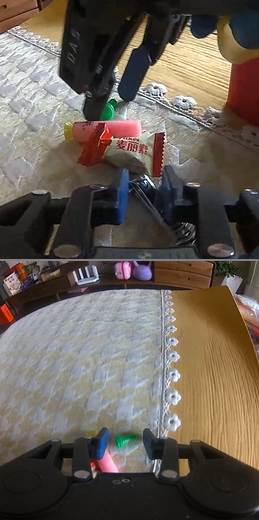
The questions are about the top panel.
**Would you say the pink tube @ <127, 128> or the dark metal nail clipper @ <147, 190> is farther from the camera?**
The pink tube.

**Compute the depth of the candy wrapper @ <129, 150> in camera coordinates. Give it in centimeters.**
Approx. 17.4 centimeters.

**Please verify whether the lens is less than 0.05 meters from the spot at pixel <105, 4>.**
No.

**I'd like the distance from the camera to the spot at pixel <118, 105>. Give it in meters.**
Approx. 0.241 meters.

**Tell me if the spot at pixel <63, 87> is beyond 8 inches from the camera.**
Yes.

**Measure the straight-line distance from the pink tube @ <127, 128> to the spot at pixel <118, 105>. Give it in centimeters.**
Approx. 5.4 centimeters.

